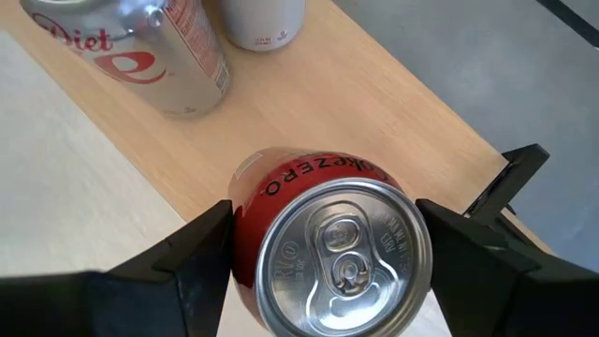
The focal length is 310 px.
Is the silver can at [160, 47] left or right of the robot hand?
left
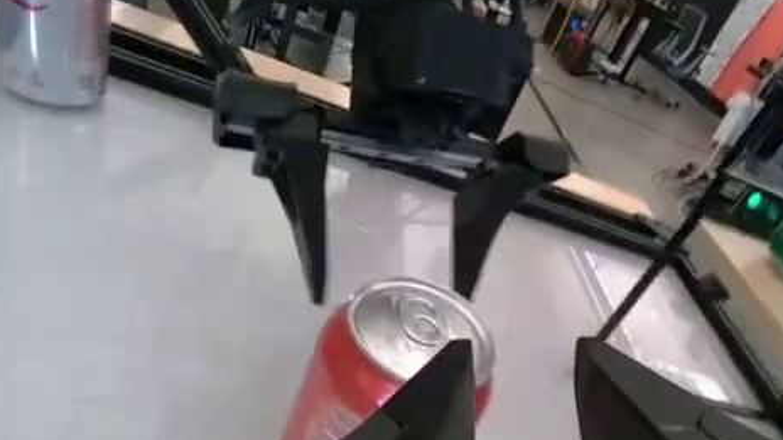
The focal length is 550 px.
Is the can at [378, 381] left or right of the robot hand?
left
